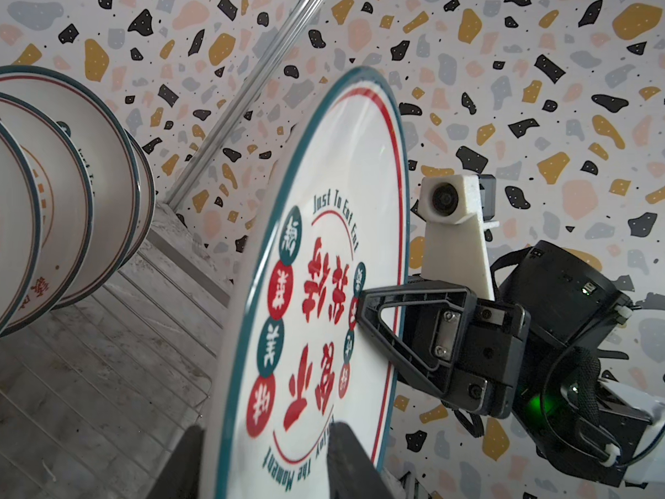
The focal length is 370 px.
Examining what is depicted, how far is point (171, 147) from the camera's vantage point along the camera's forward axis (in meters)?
0.76

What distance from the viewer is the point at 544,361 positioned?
0.32 metres

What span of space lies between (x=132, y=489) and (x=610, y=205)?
80.7 centimetres

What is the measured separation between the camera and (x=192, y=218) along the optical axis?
2.814 ft

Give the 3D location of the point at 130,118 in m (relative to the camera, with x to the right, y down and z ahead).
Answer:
(-0.376, -0.226, 0.626)

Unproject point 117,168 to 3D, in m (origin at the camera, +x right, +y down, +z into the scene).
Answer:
(-0.195, -0.069, 0.306)

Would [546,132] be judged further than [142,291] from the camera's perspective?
Yes

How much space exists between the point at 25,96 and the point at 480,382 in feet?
1.27

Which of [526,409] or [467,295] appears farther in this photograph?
[526,409]

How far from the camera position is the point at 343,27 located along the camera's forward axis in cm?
80.3

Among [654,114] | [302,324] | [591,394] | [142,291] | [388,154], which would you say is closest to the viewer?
[302,324]

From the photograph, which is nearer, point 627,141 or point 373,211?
point 373,211

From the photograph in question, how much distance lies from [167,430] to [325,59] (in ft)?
2.41

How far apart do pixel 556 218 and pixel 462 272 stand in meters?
0.55

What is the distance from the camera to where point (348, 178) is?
0.16 m

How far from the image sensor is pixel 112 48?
51.9cm

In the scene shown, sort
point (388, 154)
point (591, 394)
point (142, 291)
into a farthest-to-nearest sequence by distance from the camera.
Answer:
point (142, 291), point (591, 394), point (388, 154)

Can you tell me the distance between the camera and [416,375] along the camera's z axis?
0.23m

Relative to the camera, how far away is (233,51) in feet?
2.37

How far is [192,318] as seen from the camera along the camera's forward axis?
0.54 m

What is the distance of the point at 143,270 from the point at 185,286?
81 mm

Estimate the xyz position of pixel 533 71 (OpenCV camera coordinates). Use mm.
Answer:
(362, -309, 756)

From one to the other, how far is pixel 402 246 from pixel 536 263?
0.13m
